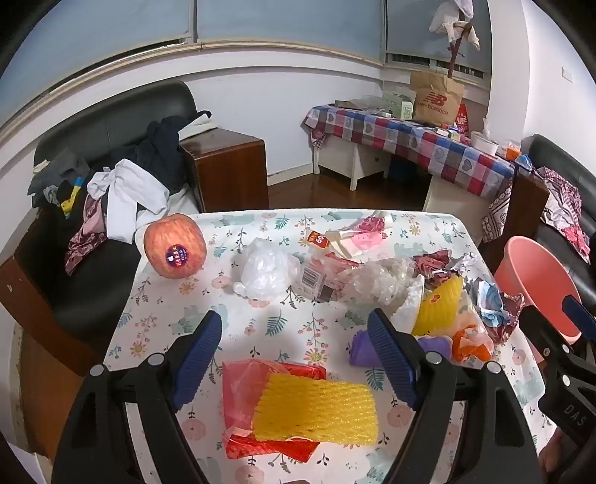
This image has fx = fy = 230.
Give me the depth of point (450,181).
Answer: roughly 0.879 m
Is point (339,191) located more distant from the camera compared to point (433,181)?
Answer: yes
Is distance camera to point (295,193) smaller than 0.6 m?
Answer: no
What distance is point (303,200) from the camera at?
Answer: roughly 1.390 m
